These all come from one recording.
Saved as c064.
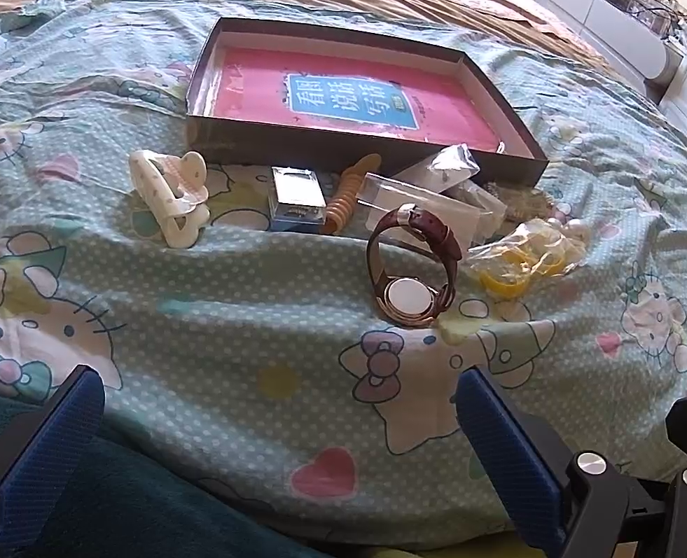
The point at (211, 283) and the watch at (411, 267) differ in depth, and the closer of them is the point at (211, 283).
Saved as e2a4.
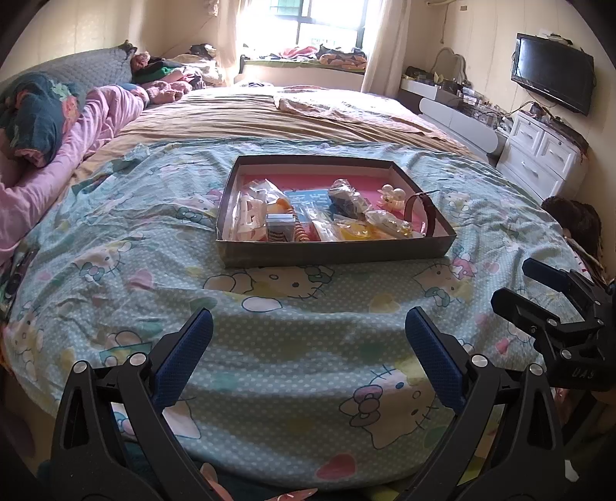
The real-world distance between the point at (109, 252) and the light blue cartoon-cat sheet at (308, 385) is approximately 285 mm.
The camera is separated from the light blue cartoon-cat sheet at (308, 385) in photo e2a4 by 163 mm.
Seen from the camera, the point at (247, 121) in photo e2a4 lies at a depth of 685 mm.
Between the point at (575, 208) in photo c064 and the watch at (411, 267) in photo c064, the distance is 217 mm.
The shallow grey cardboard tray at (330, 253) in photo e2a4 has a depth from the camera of 254 mm.
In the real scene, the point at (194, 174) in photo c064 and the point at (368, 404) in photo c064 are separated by 167 mm, point to point.
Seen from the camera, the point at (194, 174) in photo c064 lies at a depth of 244 mm.
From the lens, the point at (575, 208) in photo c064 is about 369 mm away.
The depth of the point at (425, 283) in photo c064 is 267 mm.
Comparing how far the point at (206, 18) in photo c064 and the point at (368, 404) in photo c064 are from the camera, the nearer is the point at (368, 404) in photo c064.
